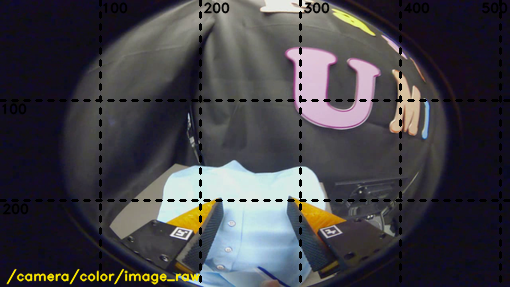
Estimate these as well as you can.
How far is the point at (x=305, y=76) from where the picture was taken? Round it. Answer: It's about 34 centimetres away.
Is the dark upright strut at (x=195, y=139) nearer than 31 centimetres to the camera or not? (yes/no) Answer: No.
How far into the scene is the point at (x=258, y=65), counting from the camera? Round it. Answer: It's roughly 36 centimetres from the lens.
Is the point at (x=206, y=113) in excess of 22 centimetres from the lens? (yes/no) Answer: Yes.
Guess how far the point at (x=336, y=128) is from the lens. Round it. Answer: It's 40 centimetres away.
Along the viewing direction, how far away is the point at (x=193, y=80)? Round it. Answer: Estimated at 40 centimetres.
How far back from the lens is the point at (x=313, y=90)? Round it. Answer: 36 centimetres, roughly.
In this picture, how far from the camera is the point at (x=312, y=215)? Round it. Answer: The point at (x=312, y=215) sits about 10 centimetres away.
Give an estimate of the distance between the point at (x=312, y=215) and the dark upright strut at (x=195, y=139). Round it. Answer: Looks like 56 centimetres.
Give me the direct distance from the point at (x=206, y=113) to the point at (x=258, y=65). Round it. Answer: Around 30 centimetres.
